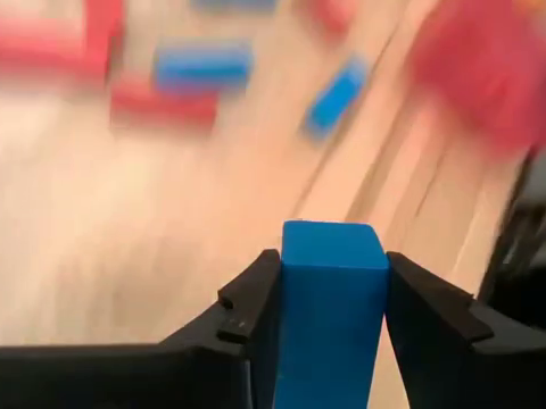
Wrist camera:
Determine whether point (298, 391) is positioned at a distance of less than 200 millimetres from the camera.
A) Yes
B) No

A

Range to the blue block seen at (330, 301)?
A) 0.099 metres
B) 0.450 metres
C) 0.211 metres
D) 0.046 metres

A

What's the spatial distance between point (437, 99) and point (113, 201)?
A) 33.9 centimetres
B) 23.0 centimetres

A

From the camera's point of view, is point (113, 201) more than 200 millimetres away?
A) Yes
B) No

A

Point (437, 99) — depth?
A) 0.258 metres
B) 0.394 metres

B

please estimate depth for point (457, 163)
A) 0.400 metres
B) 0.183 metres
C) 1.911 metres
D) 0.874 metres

A

